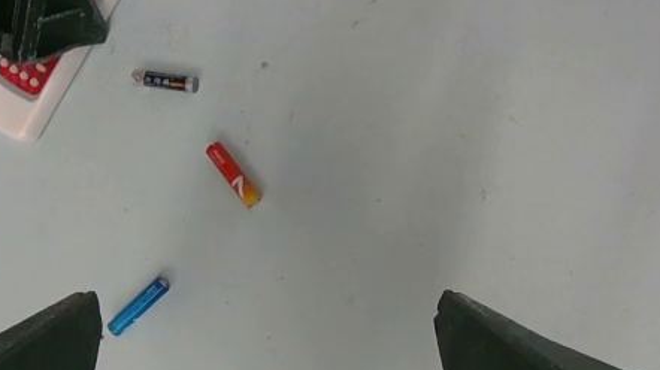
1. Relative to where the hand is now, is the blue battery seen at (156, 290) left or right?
My answer: left.
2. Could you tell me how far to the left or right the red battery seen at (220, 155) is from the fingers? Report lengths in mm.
About 28 millimetres to the left.
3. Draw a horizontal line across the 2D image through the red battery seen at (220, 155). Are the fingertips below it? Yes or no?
Yes.
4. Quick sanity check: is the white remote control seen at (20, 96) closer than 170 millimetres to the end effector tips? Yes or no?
No
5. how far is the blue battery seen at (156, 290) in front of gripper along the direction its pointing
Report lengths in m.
0.109 metres or so.
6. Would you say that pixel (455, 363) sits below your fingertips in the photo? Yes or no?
Yes.
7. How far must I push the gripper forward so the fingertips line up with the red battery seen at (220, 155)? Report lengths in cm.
Around 16.6 centimetres forward.
